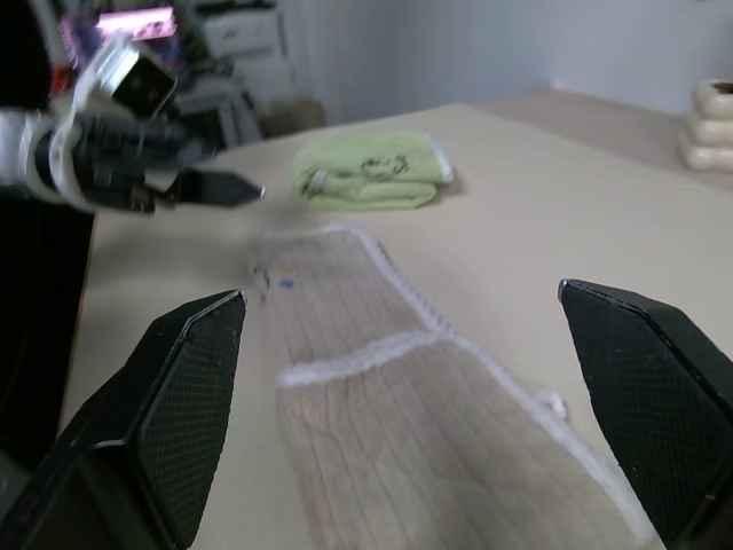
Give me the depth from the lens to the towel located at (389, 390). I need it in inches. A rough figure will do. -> It's 10 inches away.
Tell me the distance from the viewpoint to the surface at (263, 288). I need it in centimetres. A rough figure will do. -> The depth is 36 centimetres.
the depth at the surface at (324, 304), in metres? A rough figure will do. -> The camera is 0.34 metres from the surface at (324, 304).
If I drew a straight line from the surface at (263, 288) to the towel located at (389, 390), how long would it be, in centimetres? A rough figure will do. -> 15 centimetres
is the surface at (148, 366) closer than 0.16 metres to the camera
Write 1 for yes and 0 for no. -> 1
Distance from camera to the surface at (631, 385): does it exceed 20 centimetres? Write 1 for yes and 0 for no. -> 0
